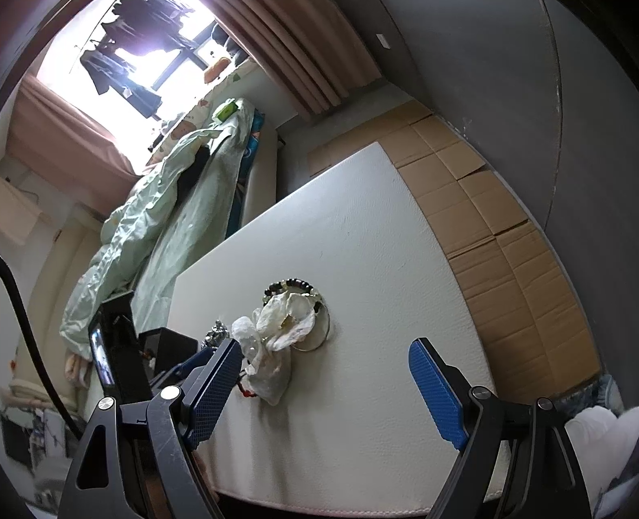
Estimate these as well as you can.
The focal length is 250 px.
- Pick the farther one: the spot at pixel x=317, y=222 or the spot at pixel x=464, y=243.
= spot at pixel x=464, y=243
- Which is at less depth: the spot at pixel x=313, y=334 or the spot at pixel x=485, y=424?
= spot at pixel x=485, y=424
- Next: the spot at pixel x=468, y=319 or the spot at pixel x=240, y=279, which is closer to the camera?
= spot at pixel x=468, y=319
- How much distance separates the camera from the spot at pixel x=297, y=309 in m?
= 0.216
